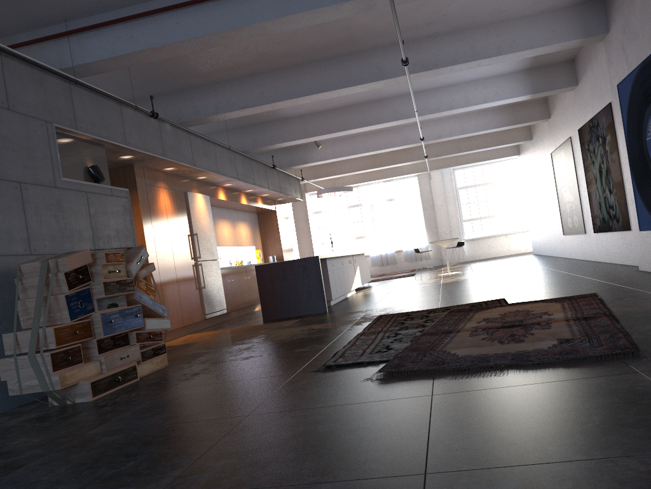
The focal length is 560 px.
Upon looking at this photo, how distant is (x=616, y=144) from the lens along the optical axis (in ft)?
30.1

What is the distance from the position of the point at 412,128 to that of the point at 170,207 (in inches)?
285

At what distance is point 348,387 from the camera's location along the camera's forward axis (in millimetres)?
3687

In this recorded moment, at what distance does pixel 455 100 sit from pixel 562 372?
353 inches

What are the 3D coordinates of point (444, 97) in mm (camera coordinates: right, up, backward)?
(1917, 3216, -11352)

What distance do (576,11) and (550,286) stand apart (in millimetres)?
4021

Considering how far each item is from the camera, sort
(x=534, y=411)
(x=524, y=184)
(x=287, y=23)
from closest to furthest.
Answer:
(x=534, y=411)
(x=287, y=23)
(x=524, y=184)

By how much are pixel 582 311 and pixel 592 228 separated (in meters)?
7.00

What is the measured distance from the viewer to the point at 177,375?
5.27 metres

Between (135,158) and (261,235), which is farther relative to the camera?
(261,235)

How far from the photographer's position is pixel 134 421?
145 inches

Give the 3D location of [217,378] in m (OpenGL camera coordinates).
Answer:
(-1.12, -1.03, -4.78)

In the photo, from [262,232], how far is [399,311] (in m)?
8.22

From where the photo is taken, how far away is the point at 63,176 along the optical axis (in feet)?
20.2

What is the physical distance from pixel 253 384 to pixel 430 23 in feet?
19.7

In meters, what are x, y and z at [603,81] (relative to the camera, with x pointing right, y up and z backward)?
(4.23, 2.93, -9.40)

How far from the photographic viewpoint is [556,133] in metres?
13.4

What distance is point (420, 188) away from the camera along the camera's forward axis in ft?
74.7

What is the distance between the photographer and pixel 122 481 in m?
2.53

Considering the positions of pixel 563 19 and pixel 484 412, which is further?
pixel 563 19

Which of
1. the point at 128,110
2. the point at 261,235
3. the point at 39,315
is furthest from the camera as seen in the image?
the point at 261,235

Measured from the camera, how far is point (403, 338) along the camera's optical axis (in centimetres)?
524

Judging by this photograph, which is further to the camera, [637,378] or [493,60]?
[493,60]
